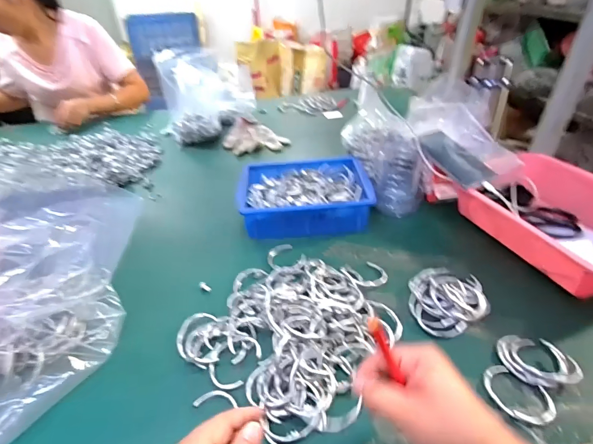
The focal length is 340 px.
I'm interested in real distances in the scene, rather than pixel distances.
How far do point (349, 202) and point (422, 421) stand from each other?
397 millimetres

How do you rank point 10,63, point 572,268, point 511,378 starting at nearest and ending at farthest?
point 511,378 → point 572,268 → point 10,63

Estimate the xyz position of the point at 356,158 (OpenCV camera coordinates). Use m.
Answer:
(0.127, -0.135, 0.729)

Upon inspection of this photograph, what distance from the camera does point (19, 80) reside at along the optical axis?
1195 millimetres

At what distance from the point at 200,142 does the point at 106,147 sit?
0.248m

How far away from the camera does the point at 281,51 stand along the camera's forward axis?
236.0cm

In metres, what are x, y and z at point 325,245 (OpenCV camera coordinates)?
(0.053, 0.042, 0.617)

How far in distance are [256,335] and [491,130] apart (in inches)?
25.35

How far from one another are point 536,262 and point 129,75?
132.7 cm

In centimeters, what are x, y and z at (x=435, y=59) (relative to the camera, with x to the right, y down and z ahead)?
(86.9, -102.1, 214.9)

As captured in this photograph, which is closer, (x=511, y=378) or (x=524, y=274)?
(x=511, y=378)

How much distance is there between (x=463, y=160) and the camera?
0.626 m

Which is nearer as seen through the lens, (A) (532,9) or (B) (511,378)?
(B) (511,378)

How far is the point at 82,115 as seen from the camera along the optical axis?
1.107 meters

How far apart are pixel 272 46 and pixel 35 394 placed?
8.053ft

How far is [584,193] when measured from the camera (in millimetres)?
612

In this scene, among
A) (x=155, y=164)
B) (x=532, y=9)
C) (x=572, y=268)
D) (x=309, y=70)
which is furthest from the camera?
(x=309, y=70)

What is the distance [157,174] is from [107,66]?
0.620 metres

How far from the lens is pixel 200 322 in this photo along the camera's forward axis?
0.476 metres

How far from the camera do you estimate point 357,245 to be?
0.618 meters

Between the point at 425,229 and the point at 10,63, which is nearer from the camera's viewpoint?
the point at 425,229

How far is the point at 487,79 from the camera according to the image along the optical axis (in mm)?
673

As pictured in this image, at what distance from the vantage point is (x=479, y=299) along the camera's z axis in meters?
0.465
